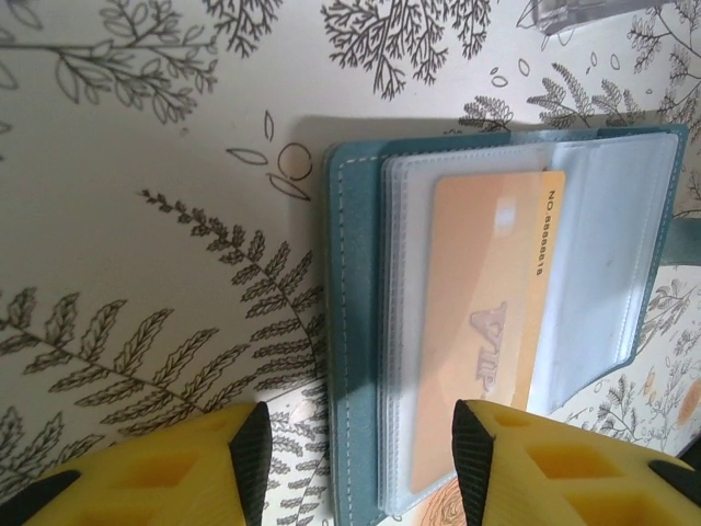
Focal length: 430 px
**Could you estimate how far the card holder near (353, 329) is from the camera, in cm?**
9.3 centimetres

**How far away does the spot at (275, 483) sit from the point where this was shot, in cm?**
10.3 centimetres

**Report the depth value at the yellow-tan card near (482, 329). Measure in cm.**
11.6 centimetres

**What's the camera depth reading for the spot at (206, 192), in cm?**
7.6 centimetres

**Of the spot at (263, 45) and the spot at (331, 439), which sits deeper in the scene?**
The spot at (331, 439)

